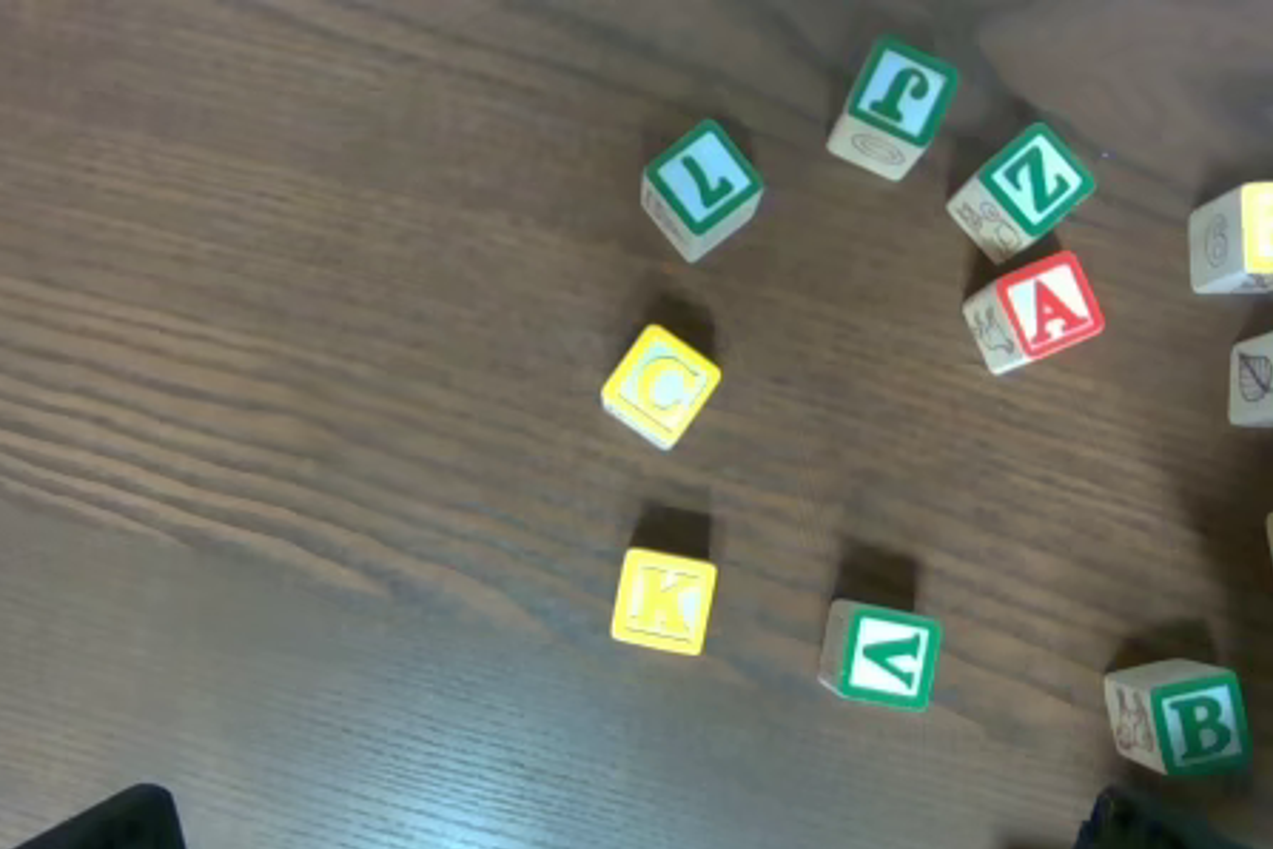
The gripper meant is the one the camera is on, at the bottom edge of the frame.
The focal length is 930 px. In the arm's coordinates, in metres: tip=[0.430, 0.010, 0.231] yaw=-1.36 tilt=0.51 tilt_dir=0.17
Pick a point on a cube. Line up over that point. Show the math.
Cube: pixel (1038, 309)
Going straight down, the gripper lands at: (602, 641)
Gap right in the picture ~ 0.143 m
Gap up in the picture ~ 0.114 m
Picture right, in the arm's axes = (cos(yaw), sin(yaw)) = (cos(-1.36), sin(-1.36)) = (0.209, -0.978)
Picture up, in the arm's axes = (-sin(yaw), cos(yaw)) = (0.978, 0.209)
Move = gap right * picture right + gap up * picture up = 0.143 * (0.209, -0.978) + 0.114 * (0.978, 0.209) = (0.141, -0.116) m
Target = tip + move = (0.430, 0.010) + (0.141, -0.116) = (0.571, -0.106) m
Length of the move = sqrt(0.141**2 + (-0.116)**2) = 0.183 m
Lined up before the move (within 0.02 m)? 0.183 >= 0.02, so no
